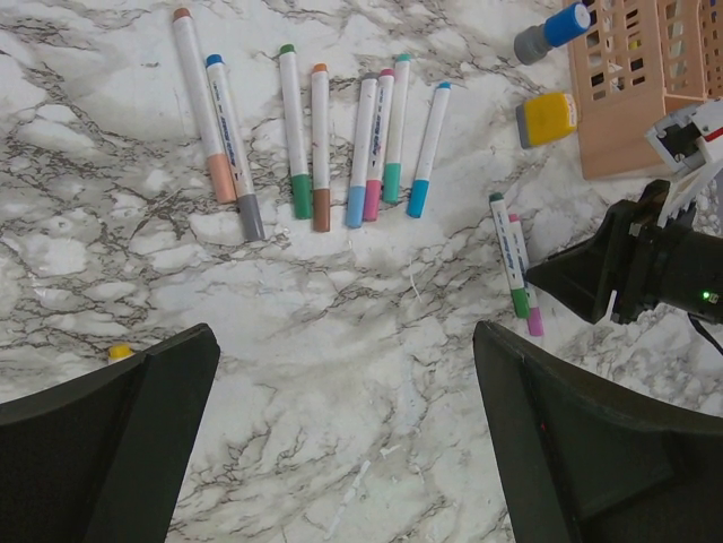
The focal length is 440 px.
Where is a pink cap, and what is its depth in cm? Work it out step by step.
Pixel: (373, 197)
Edge pixels: (369, 221), (374, 180)
Size in pixels = sqrt((374 - 369)^2 + (221 - 180)^2) = 41 px
True size ≈ 3.2 cm
Depth = focal length * true size / size in pixels = 440 * 3.2 / 41 = 34.3 cm
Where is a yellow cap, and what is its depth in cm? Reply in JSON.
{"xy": [114, 350], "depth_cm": 25.8}
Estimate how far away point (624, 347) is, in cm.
52.2
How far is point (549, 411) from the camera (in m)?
0.09
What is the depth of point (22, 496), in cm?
6.5
